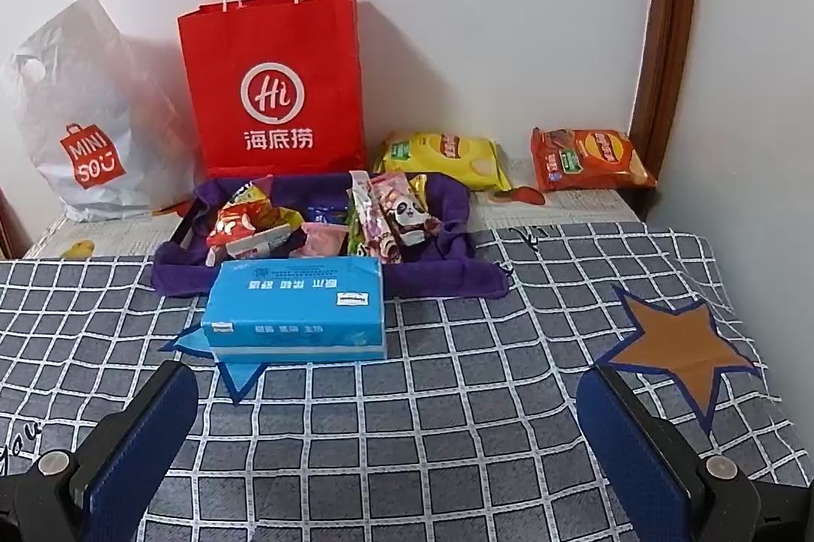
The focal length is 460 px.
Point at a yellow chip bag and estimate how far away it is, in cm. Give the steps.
Pixel: (468, 160)
Edge pixels: (382, 153), (500, 167)
Size in the image = sqrt((500 - 382)^2 + (167 - 153)^2) = 119 px
Real size: about 17.0 cm
Distance = focal length * real size / size in the image = 460 * 17.0 / 119 = 65.7 cm
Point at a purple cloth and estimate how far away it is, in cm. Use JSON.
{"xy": [439, 268], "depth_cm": 45.0}
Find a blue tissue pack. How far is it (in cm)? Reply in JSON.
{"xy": [313, 308], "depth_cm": 37.5}
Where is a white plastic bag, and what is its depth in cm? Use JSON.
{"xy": [105, 146], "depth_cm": 54.3}
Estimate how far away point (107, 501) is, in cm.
6.1
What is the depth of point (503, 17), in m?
0.611
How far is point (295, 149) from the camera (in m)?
0.608
